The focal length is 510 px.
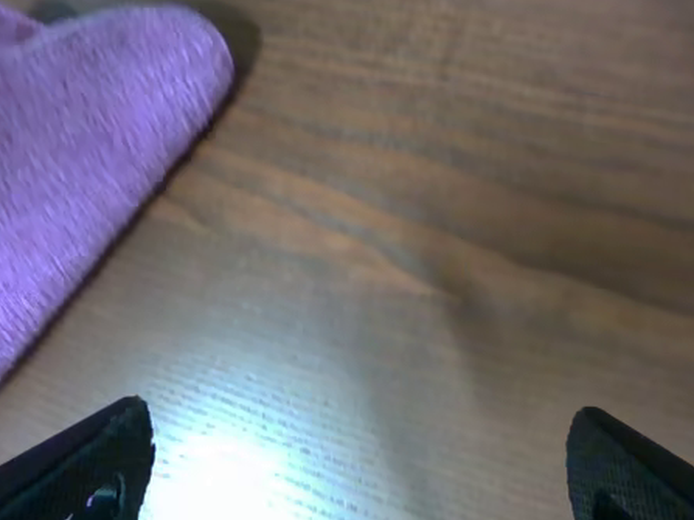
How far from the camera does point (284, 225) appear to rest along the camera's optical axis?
0.663ft

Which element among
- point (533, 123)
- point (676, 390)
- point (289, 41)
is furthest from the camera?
point (289, 41)

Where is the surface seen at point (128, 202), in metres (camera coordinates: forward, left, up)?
(0.208, 0.090, 0.024)

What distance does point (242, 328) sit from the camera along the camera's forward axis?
20.0cm

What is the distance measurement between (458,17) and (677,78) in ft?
0.273

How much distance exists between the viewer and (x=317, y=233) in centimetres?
19.9

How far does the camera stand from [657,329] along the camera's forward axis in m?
0.168

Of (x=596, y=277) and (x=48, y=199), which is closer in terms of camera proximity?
(x=596, y=277)

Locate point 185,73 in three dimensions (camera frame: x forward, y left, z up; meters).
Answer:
(0.198, 0.063, 0.073)

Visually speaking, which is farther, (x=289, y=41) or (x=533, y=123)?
(x=289, y=41)

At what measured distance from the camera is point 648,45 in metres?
0.180

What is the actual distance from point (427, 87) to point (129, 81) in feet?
0.378

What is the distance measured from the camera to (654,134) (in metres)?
0.176

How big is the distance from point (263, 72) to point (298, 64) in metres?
0.016

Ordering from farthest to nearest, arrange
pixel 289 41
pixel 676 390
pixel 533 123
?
pixel 289 41 → pixel 533 123 → pixel 676 390

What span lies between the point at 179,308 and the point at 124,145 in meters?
0.068

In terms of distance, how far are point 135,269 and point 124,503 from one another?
143 mm

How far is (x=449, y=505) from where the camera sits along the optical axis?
175 millimetres

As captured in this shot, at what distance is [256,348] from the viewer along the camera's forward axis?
0.198 meters

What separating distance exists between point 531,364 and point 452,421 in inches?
1.36

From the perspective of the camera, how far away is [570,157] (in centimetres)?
18.1

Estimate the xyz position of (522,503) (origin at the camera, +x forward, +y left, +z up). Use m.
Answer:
(0.170, -0.060, -0.084)
